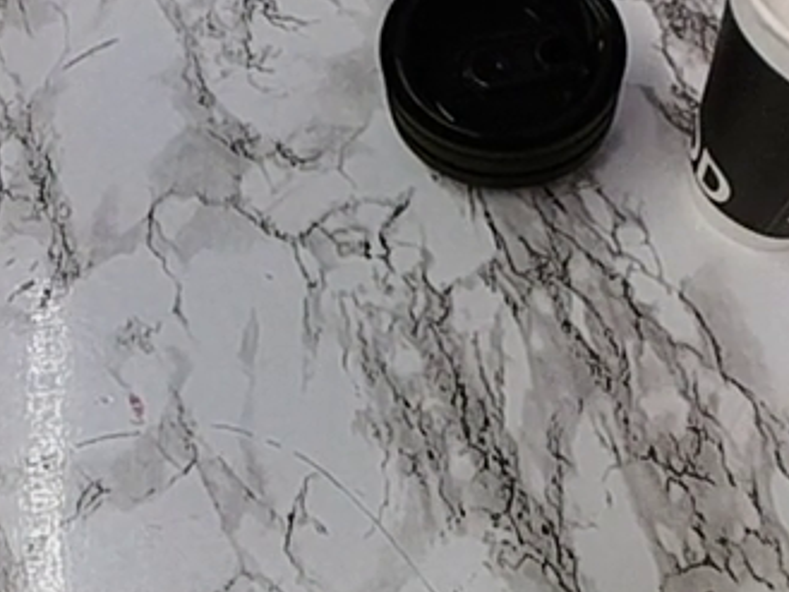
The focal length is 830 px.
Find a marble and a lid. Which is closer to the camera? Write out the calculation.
Marble: at (356, 468), depth ≈ 26.3 cm
Lid: at (500, 44), depth ≈ 30.7 cm
Compare the depths: 26.3 < 30.7
Closer to the camera: marble
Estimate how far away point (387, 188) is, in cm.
31.7
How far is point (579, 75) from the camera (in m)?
0.294
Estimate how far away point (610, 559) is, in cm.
24.2
